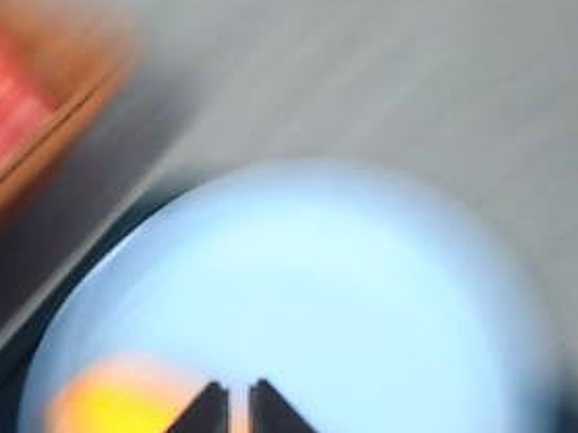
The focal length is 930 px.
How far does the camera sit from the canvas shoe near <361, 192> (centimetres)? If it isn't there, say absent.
absent
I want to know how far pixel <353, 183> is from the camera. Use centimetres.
Approximately 48.6 centimeters.
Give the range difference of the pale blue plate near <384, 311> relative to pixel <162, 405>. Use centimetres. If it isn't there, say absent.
Approximately 6.6 centimeters.
